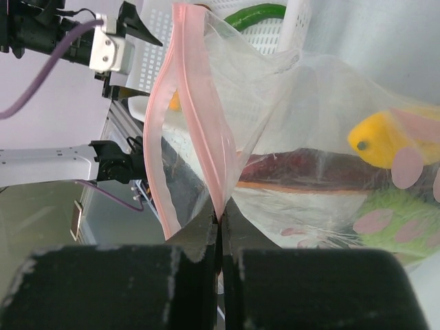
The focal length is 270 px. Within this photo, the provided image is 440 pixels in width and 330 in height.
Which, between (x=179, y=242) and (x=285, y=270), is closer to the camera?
(x=285, y=270)

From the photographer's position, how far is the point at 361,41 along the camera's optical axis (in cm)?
34.8

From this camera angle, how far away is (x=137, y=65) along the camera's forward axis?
21.74 inches

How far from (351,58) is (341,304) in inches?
15.62

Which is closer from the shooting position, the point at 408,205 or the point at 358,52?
the point at 408,205

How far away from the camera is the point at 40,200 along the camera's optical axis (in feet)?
6.024

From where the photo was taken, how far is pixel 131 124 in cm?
75.9

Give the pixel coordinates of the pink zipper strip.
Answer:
(206, 143)

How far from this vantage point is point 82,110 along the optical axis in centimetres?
80.1

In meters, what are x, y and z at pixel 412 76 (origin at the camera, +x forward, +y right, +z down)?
(0.310, 0.221, -0.105)

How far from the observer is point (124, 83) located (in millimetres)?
404

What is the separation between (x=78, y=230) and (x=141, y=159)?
601 millimetres

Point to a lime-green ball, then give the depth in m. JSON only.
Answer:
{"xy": [389, 219], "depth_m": 0.274}

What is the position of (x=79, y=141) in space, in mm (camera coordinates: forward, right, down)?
(858, -462, -80)

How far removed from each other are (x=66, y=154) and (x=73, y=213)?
672mm

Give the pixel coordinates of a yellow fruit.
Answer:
(380, 141)

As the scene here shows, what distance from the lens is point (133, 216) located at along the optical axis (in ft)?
2.489

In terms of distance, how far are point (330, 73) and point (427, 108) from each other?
0.395 ft

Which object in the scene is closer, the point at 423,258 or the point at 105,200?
the point at 423,258

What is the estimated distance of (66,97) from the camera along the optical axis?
751 millimetres
